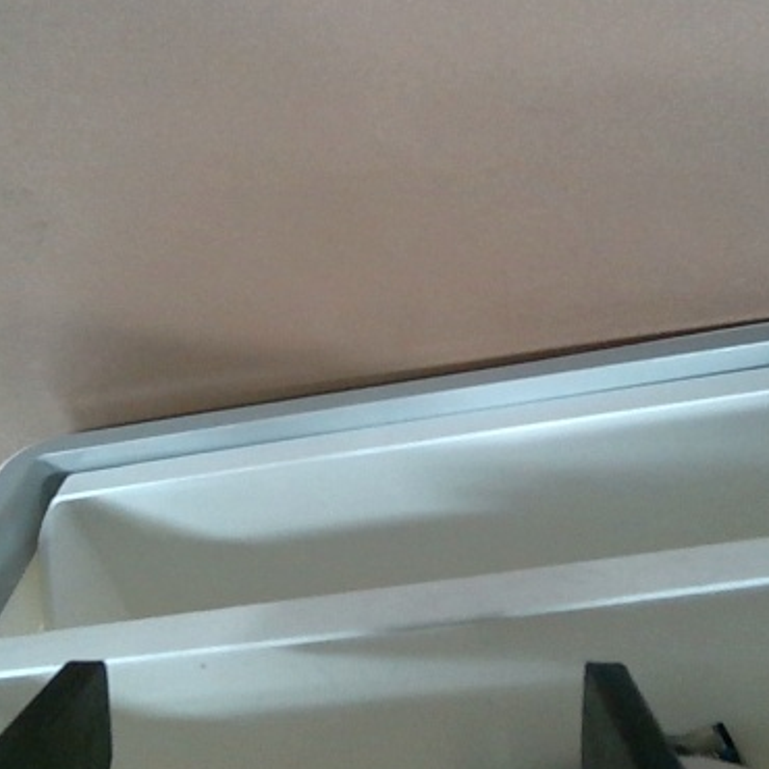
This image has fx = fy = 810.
How far must the end effector travel sideways and vertically to aim directly at the drawer near x=516, y=593? Roughly is fine. Answer in a sentence. Getting the TCP in line with the drawer near x=516, y=593 takes 36 millimeters to the right and 21 millimeters up.
Robot, how far forward along the tool axis is the drawer near x=516, y=593 from your fingertips? Roughly is fine. Answer in a sentence. In the gripper's forward direction, the gap from the tips to the drawer near x=516, y=593 measures 9 millimeters.
